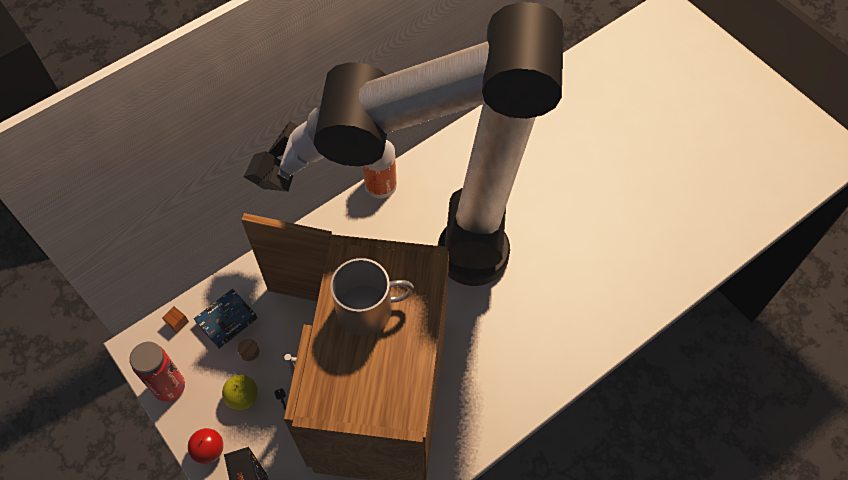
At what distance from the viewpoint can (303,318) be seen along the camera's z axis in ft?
5.47

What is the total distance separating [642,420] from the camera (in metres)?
2.45

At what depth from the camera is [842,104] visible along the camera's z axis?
6.062ft

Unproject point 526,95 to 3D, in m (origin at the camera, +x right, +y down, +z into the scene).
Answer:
(0.140, -0.198, 1.188)

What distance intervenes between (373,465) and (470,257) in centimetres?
42.4

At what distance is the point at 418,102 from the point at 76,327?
5.764ft

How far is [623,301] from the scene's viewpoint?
1.68 metres

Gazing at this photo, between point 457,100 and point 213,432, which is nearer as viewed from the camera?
point 457,100

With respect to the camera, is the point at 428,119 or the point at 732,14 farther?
the point at 732,14

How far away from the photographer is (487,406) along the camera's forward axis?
158.3cm

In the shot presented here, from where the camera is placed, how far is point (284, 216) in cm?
238.9

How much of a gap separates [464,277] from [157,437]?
1223mm

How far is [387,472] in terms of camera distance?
1.46 meters

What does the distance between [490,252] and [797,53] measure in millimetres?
851

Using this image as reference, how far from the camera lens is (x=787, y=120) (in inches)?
74.35

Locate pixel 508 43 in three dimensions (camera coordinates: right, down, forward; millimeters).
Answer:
(114, -265, 1170)

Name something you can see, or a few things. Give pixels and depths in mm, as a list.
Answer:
- box (225, 318): 1642 mm
- bottle (382, 174): 1720 mm

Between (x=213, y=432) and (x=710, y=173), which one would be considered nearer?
(x=213, y=432)
